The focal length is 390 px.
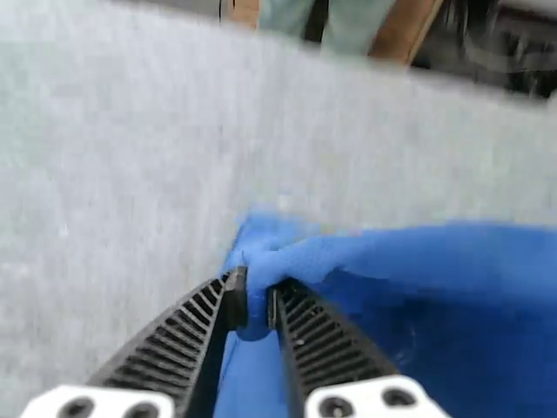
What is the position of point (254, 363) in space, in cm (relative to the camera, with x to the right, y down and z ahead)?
(-0.8, 8.3, 20.8)

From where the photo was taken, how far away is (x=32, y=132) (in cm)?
27.1

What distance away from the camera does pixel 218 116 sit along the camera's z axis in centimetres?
28.4

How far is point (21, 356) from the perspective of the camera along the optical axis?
212mm

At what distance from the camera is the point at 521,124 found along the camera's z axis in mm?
293

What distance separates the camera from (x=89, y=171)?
262 millimetres

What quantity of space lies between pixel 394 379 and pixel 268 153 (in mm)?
211

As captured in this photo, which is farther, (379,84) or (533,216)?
(379,84)

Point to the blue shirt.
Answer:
[418,287]

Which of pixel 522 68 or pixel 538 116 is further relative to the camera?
pixel 522 68

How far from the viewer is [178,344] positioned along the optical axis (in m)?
0.092

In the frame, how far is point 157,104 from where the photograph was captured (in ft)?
0.937

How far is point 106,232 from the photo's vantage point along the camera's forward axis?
0.802 feet

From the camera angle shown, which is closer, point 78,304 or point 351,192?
point 78,304

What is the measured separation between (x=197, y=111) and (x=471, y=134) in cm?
19.8

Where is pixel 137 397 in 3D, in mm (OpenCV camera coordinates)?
(-24, 35, 72)

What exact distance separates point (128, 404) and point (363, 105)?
0.870 feet

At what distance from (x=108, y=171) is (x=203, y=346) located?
0.660 feet
